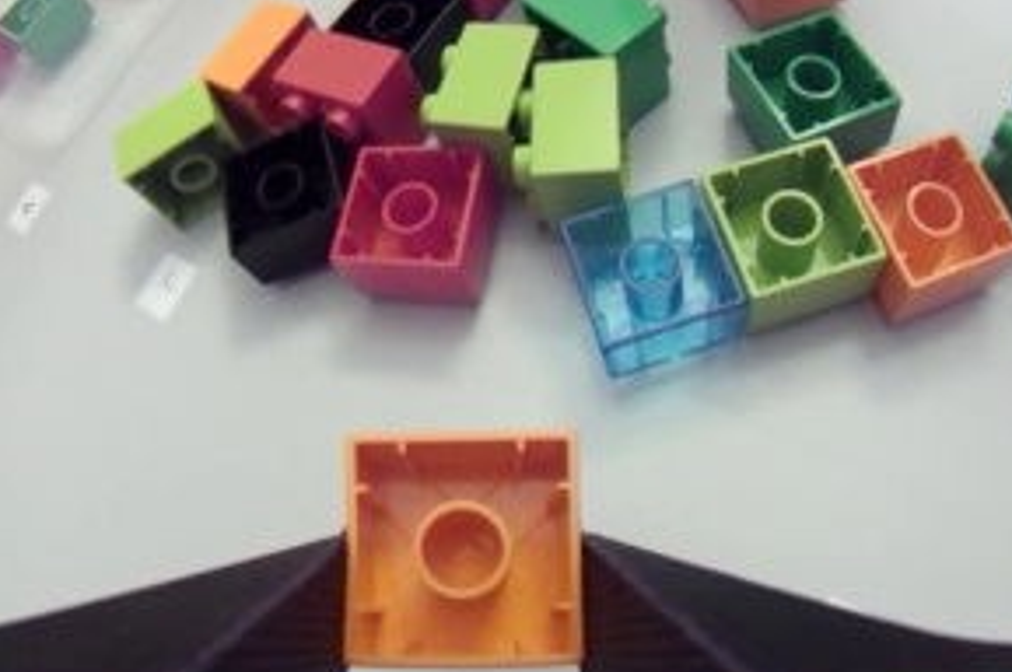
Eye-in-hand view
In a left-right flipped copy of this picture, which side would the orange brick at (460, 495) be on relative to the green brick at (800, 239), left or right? right
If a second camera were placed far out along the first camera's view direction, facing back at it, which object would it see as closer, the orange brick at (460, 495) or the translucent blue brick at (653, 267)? the translucent blue brick
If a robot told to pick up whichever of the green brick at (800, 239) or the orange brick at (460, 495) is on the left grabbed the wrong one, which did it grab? the green brick
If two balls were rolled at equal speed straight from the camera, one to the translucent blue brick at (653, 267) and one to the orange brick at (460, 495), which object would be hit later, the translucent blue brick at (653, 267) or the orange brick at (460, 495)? the translucent blue brick
